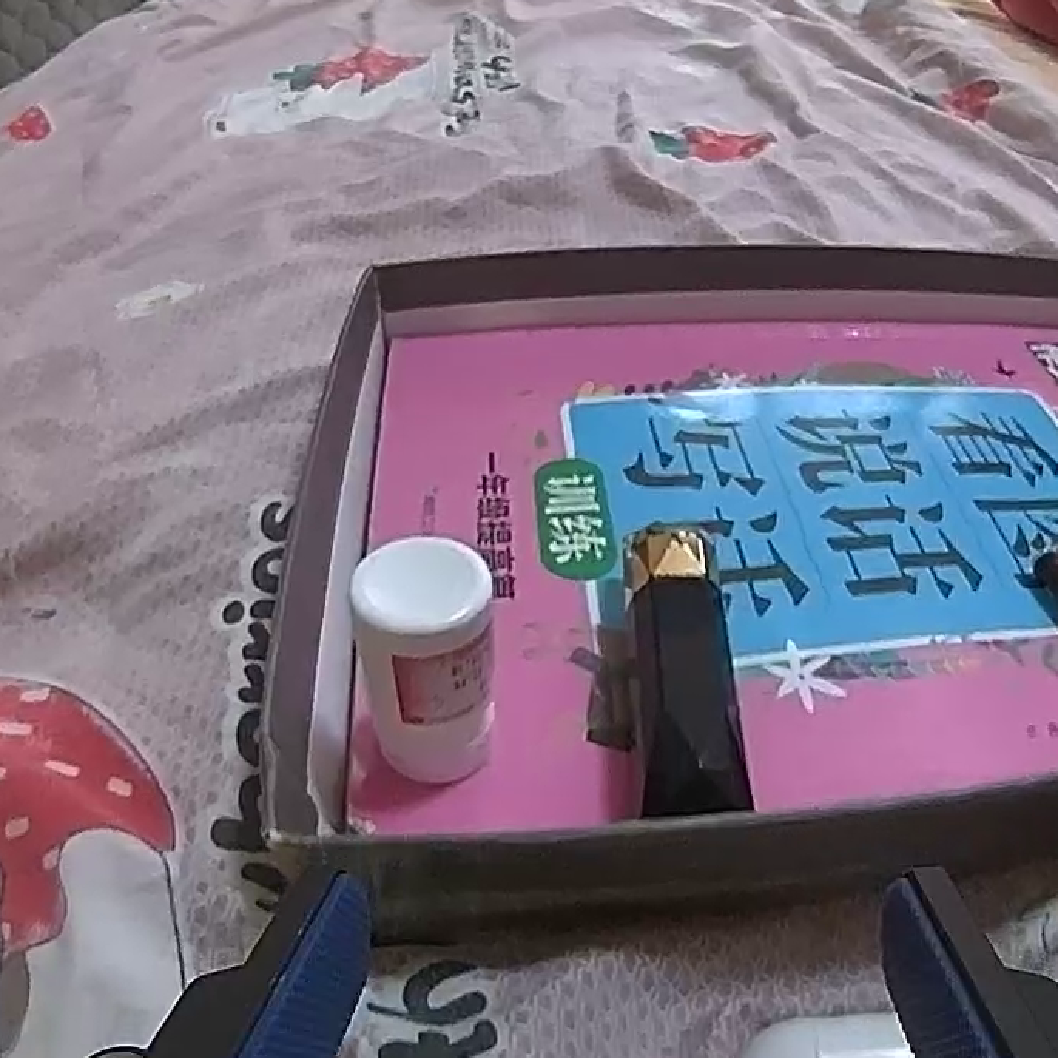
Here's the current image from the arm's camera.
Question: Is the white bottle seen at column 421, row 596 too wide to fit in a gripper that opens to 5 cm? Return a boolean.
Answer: false

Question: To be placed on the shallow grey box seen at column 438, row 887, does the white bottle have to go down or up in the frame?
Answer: down

